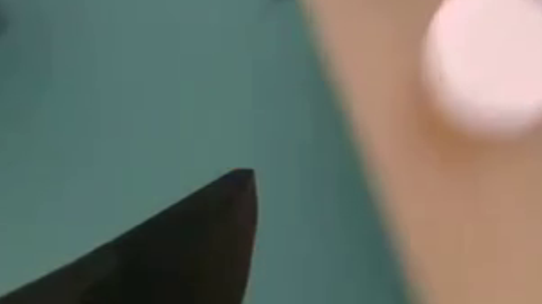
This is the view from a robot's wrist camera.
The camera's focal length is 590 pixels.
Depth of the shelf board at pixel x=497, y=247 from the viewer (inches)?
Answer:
About 8.4 inches
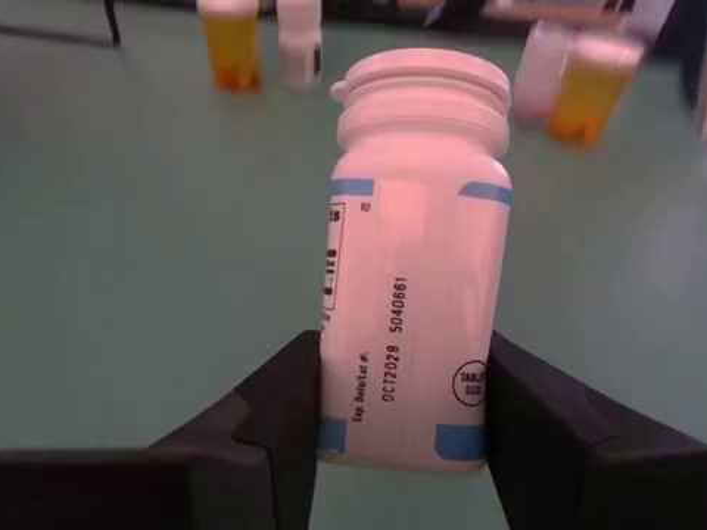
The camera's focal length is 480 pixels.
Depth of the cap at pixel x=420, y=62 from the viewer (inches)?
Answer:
About 3.5 inches
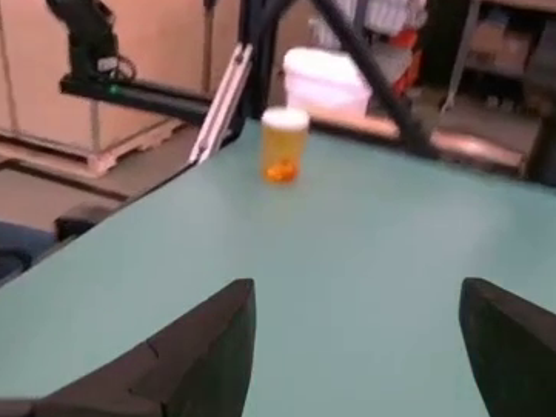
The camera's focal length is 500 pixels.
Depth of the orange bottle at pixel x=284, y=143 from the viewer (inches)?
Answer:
About 19.0 inches
